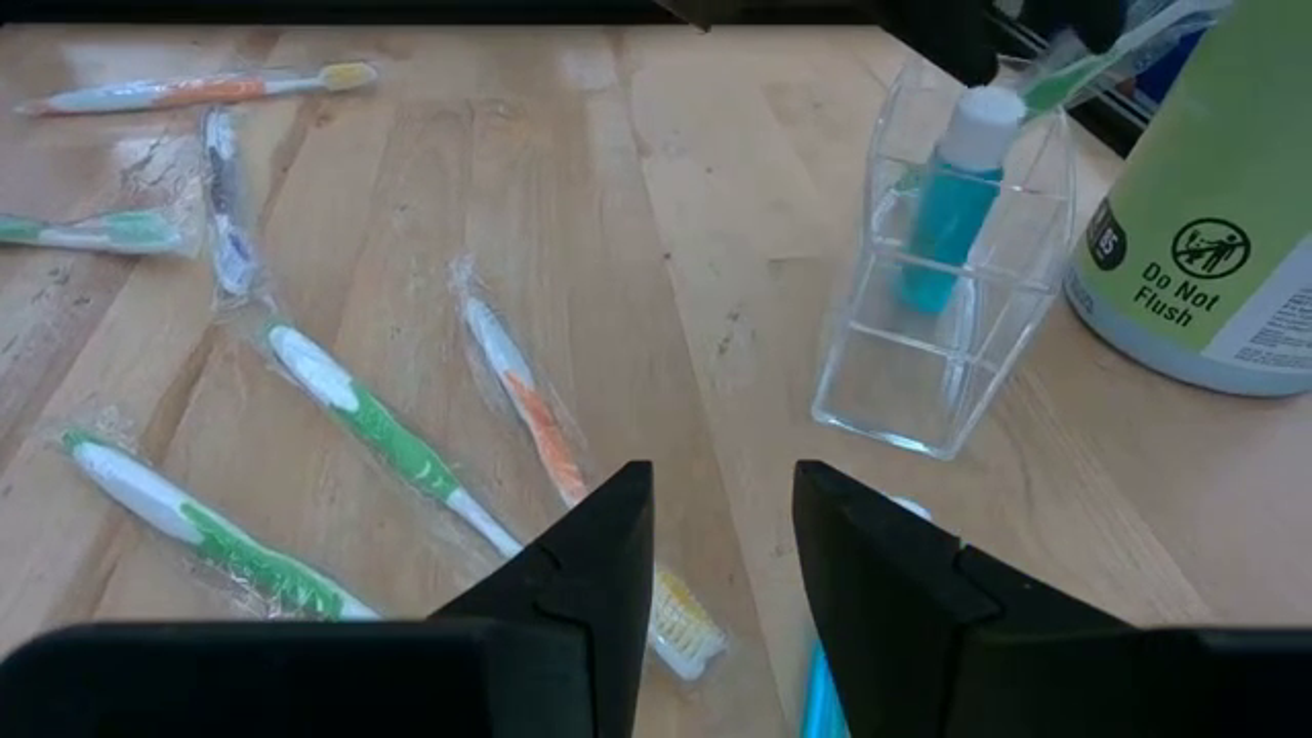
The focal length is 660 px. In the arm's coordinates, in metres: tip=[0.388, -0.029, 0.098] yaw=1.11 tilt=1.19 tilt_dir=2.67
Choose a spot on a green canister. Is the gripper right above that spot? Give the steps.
Green canister: pixel (1210, 195)
Going straight down, the gripper lands at: (688, 712)
Offset right in the picture: about 0.186 m
Offset up in the picture: about 0.146 m
Picture right, in the arm's axes = (cos(yaw), sin(yaw)) = (cos(1.11), sin(1.11)) = (0.445, 0.896)
Picture up, in the arm's axes = (-sin(yaw), cos(yaw)) = (-0.896, 0.445)
Move = offset right * picture right + offset up * picture up = 0.186 * (0.445, 0.896) + 0.146 * (-0.896, 0.445) = (-0.048, 0.232) m
Target = tip + move = (0.388, -0.029) + (-0.048, 0.232) = (0.340, 0.203) m
Distance to move = sqrt((-0.048)^2 + 0.232^2) = 0.237 m
Lined up (within 0.02 m)? 0.237 >= 0.02, so no
